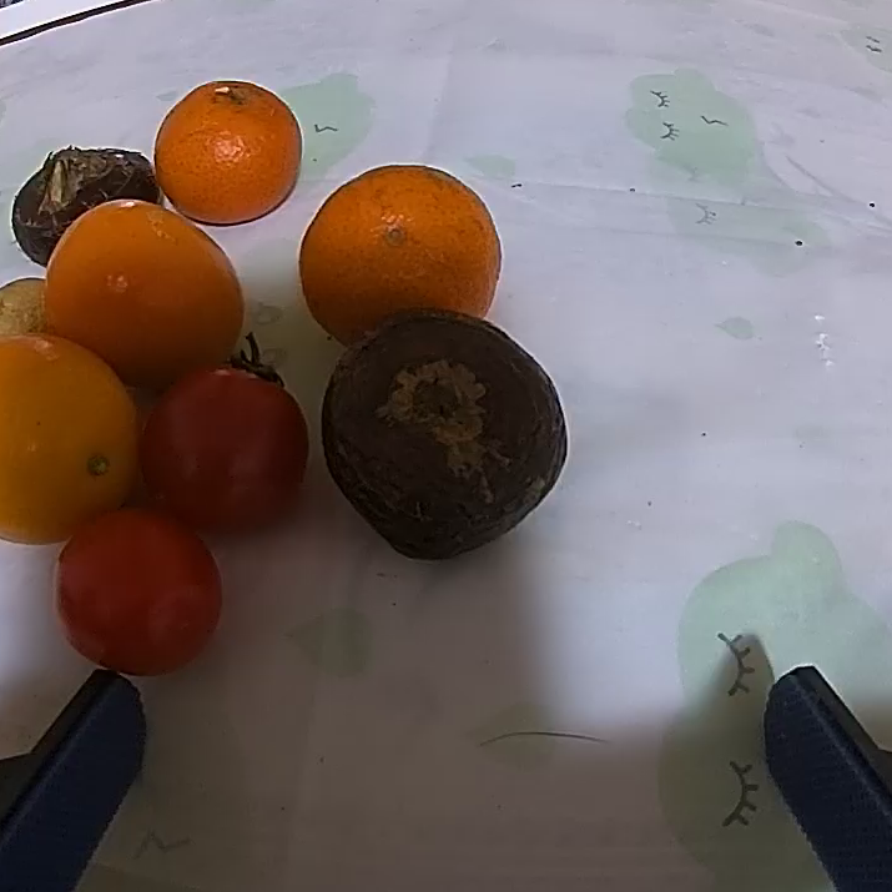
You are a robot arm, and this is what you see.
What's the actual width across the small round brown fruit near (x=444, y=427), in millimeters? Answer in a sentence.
From the image, the width of the small round brown fruit near (x=444, y=427) is estimated at 40 mm.
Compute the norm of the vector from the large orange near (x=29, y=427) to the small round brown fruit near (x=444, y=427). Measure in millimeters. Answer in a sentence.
The direct distance between the large orange near (x=29, y=427) and the small round brown fruit near (x=444, y=427) works out to 67 mm.
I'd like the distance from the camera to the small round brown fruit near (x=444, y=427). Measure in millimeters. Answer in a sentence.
The small round brown fruit near (x=444, y=427) sits 119 mm from the camera.
